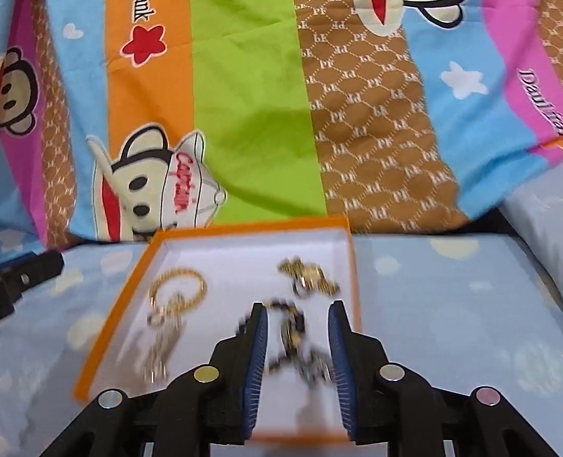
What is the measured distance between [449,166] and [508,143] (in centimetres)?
9.2

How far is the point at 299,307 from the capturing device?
0.259 meters

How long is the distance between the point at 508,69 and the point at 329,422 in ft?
1.540

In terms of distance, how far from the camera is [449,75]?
1.089ft

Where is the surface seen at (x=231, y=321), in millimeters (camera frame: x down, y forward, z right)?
(78, 258, -42)

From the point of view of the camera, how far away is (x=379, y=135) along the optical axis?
0.353m

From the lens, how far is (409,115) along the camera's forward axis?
0.342 m

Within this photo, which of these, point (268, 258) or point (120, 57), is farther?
point (120, 57)

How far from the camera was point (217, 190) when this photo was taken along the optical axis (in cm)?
40.3

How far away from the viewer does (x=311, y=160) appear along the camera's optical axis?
37.3 cm

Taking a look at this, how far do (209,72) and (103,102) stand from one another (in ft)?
0.527

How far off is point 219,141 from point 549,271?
0.386m

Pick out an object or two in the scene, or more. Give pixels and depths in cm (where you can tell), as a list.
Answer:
- dark beaded bracelet [295, 336]
- gold bracelet [176, 291]
- box [118, 316]: 25.2 cm

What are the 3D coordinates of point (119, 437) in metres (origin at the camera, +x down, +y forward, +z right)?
(0.047, 0.053, -0.037)

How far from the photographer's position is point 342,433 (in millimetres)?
165

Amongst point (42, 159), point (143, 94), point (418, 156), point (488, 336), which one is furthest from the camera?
point (42, 159)

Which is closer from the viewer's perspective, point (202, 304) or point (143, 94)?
point (202, 304)

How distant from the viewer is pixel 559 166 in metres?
0.274
